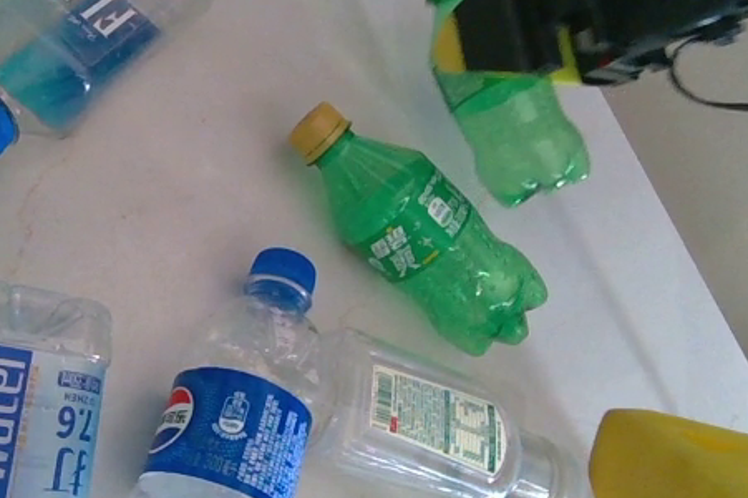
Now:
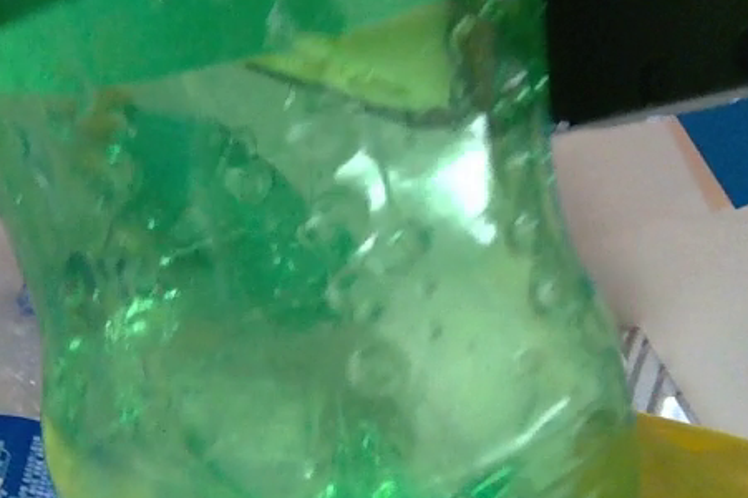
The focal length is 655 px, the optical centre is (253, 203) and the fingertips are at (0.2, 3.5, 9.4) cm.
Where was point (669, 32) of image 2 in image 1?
out of view
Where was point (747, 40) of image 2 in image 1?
out of view
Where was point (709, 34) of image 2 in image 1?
out of view
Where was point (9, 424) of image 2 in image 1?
[247, 380]
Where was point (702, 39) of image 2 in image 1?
out of view
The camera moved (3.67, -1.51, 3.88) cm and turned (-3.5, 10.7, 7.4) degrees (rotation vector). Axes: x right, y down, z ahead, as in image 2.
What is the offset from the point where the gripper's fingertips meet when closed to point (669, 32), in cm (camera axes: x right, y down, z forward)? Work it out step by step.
Match in image 1: out of view, so can't triangulate
Depth by eye ≈ 8.9 cm
Right of the camera = (x - centre x) * depth / focal length = (669 - 253) * 8.9 / 655 = 5.7 cm
Down from the camera = (y - centre y) * depth / focal length = (32 - 203) * 8.9 / 655 = -2.3 cm
Offset = (right, down, depth) - fingertips = (5.7, -2.3, 8.9) - (0.2, 3.5, 9.4) = (5.5, -5.8, -0.5) cm
If I closed now, would that point be between the fingertips? no
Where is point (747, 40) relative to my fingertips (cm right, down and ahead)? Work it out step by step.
Match in image 1: out of view, so can't triangulate
Depth by eye ≈ 7.9 cm
Right of the camera = (x - centre x) * depth / focal length = (747 - 253) * 7.9 / 655 = 6.0 cm
Down from the camera = (y - centre y) * depth / focal length = (40 - 203) * 7.9 / 655 = -2.0 cm
Offset = (right, down, depth) - fingertips = (6.0, -2.0, 7.9) - (0.2, 3.5, 9.4) = (5.8, -5.5, -1.5) cm
If I closed now, would that point be between the fingertips? no
